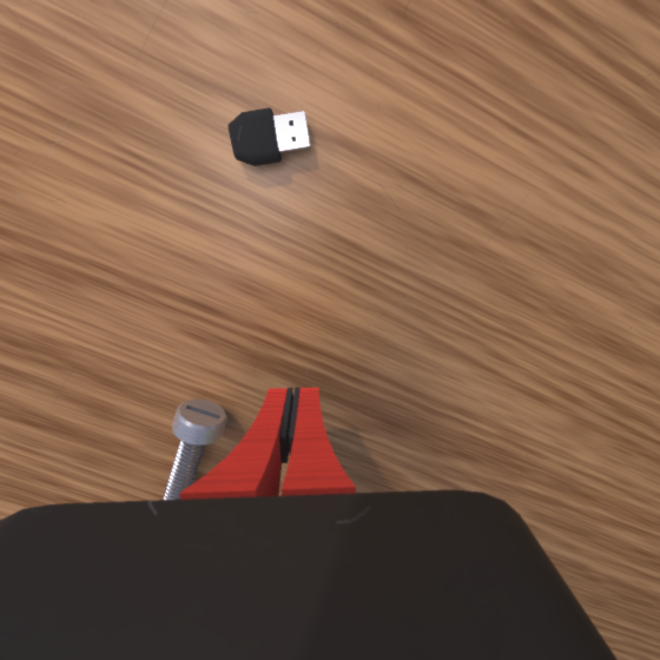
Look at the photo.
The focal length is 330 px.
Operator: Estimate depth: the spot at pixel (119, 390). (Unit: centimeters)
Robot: about 16.0 centimeters
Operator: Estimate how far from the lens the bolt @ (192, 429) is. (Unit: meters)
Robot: about 0.141 meters
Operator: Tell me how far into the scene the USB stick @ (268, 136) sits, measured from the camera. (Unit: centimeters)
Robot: about 12.0 centimeters
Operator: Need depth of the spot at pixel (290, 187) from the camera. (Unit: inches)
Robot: about 5.3 inches
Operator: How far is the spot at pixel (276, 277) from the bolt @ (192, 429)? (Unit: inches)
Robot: about 3.0 inches
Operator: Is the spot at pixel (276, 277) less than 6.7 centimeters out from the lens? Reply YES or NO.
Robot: NO
